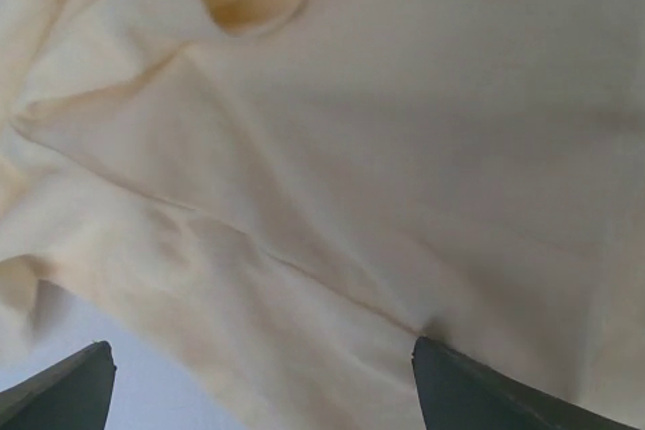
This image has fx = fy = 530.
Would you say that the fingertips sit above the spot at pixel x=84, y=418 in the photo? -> yes
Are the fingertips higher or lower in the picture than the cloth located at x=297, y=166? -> lower
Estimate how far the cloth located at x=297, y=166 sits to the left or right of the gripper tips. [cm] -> right 1.1
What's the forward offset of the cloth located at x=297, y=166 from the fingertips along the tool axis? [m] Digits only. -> 0.053
